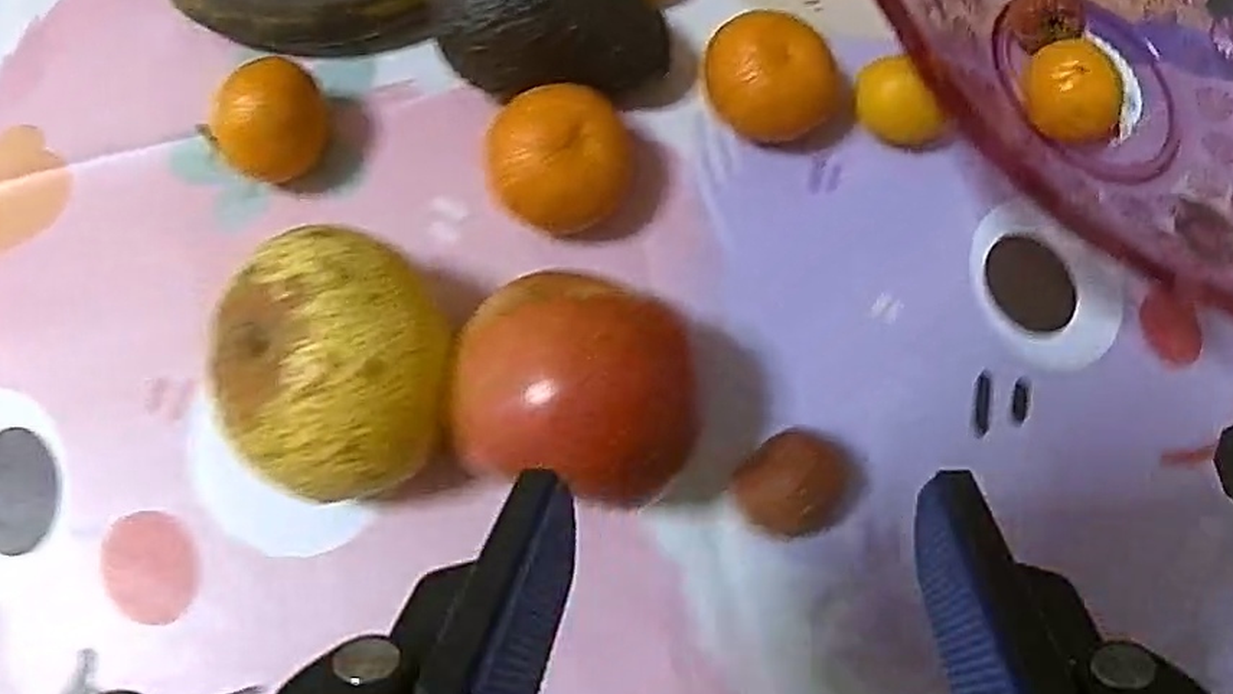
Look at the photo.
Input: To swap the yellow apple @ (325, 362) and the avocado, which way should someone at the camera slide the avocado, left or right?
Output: left
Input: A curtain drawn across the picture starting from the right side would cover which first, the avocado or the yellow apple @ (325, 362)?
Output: the avocado
